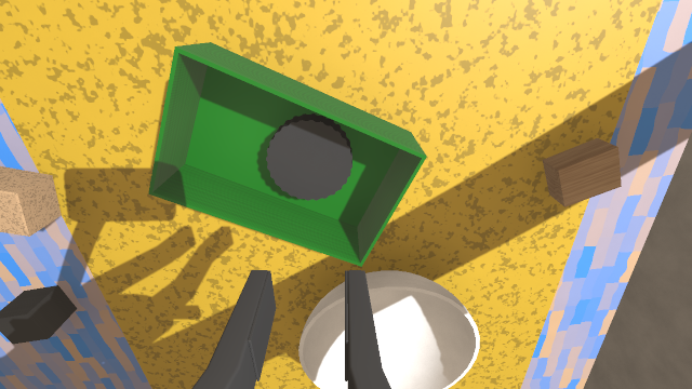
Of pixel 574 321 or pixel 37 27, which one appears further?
pixel 574 321

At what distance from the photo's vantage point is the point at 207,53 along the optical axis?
0.160 meters

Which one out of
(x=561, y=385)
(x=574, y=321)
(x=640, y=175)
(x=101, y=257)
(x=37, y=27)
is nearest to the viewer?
(x=37, y=27)

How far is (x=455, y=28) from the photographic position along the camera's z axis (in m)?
0.185

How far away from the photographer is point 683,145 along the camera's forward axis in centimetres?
22.2

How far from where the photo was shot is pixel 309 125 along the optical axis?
191mm

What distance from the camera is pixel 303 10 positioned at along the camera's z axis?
179 mm

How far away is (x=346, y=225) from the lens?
23.9 cm

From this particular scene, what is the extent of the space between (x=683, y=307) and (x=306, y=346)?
580 millimetres

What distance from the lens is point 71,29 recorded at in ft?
0.598

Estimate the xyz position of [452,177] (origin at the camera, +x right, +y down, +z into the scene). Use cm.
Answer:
(7.6, -1.2, 22.9)

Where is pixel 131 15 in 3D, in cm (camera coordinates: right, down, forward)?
(-12.0, -10.0, 18.0)

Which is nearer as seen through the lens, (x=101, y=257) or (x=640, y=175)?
(x=640, y=175)

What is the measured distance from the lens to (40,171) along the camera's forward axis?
0.222 m

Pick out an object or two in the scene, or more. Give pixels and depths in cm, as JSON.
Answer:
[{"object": "tray", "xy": [237, 135], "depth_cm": 20.9}, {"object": "bowl", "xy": [404, 334], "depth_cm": 29.6}, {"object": "block", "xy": [583, 172], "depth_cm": 20.8}, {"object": "cap", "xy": [309, 157], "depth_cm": 20.0}]

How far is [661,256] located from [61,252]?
76.9cm

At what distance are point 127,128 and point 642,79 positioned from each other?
331 mm

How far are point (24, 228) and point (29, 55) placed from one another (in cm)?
10.9
